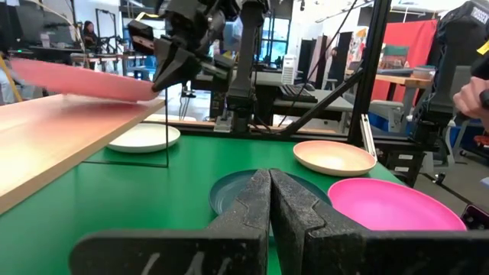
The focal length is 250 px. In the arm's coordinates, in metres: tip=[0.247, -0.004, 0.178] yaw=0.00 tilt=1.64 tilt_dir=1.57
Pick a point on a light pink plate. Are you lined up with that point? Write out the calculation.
Light pink plate: pixel (380, 203)
Going straight down, the gripper lands: below the picture
Gap right in the picture ≈ 0.249 m
Gap up in the picture ≈ 0.303 m
Picture right, in the arm's axes = (cos(yaw), sin(yaw)) = (cos(0.00), sin(0.00)) = (1.000, 0.000)
Picture up, in the arm's axes = (-sin(yaw), cos(yaw)) = (0.000, 1.000)
Move = gap right · picture right + gap up · picture up = 0.249 · (1.000, 0.000) + 0.303 · (0.000, 1.000) = (0.249, 0.303) m
Goal = tip + move = (0.247, -0.004) + (0.249, 0.303) = (0.496, 0.299) m
Length of the move = √(0.249² + 0.303²) = 0.392 m
Lined up (within 0.02 m)? 0.392 ≥ 0.02, so no
